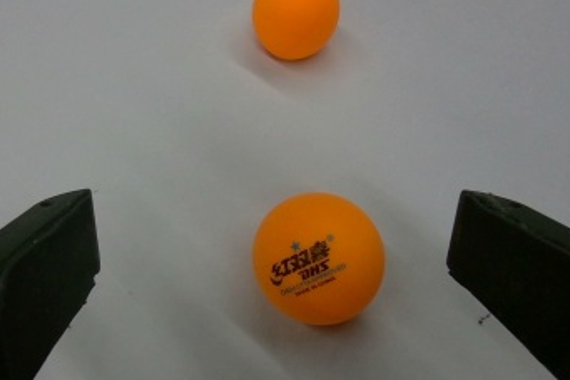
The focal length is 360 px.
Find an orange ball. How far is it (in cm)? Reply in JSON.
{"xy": [298, 4], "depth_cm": 15.1}
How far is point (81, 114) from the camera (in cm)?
15.9
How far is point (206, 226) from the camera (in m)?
0.138
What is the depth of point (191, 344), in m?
0.119
